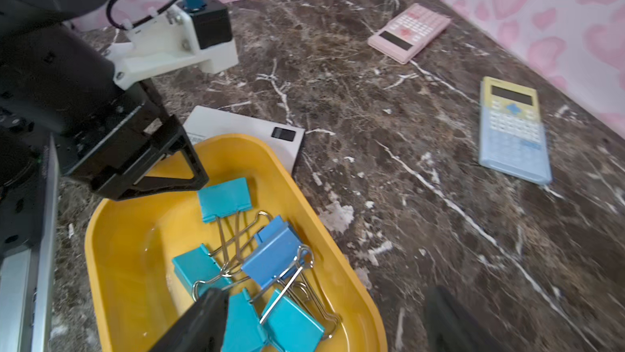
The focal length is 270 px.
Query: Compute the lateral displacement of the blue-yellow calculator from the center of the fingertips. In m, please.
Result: 0.253 to the right
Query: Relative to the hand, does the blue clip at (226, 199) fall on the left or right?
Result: left
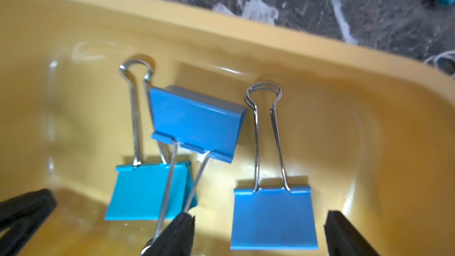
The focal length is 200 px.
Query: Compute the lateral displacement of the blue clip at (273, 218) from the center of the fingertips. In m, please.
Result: 0.010 to the right
